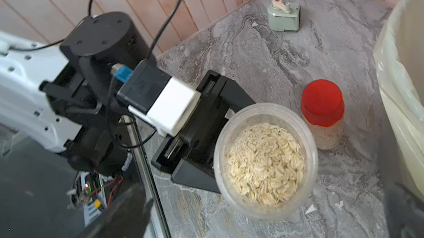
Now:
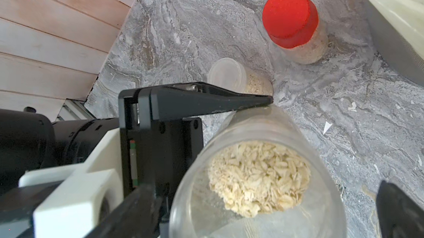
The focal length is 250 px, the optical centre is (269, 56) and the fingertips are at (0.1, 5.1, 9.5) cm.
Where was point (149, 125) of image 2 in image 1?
[215, 96]
